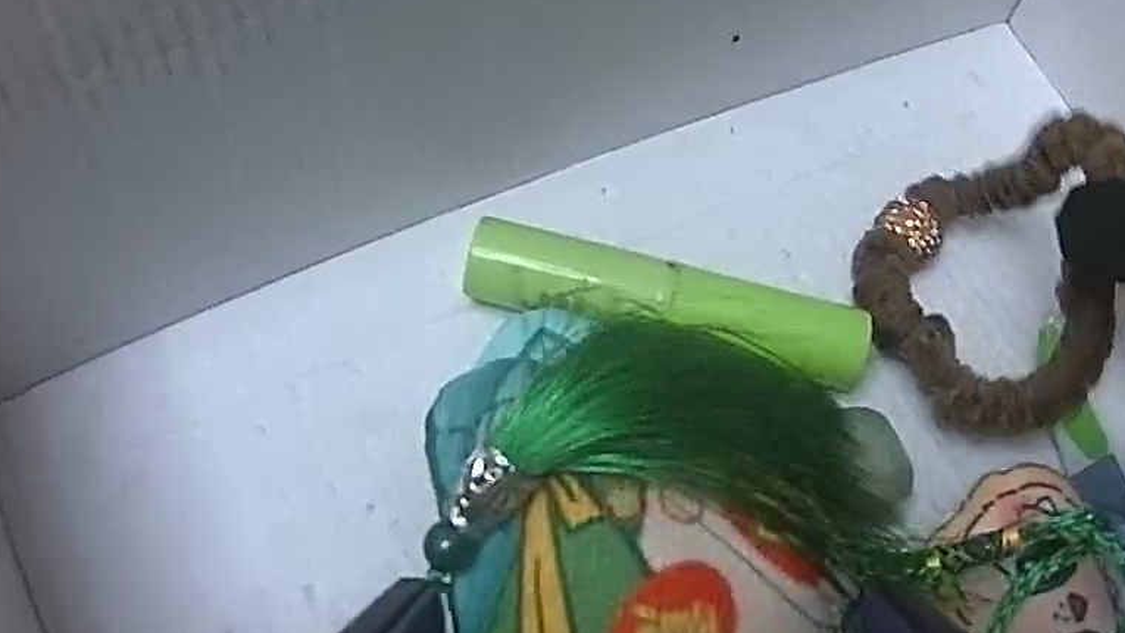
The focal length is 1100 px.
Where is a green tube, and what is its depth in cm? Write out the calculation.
Location: (516, 265)
Edge pixels: (468, 256), (869, 353)
Apparent size = √((869 - 468)² + (353 - 256)²) = 413 px
True size ≈ 7.9 cm
Depth = focal length · true size / apparent size = 1100 · 7.9 / 413 = 21.0 cm
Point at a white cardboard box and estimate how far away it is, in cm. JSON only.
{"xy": [66, 231], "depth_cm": 16.6}
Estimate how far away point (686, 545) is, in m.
0.141
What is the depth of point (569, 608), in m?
0.136
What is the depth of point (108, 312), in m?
0.191
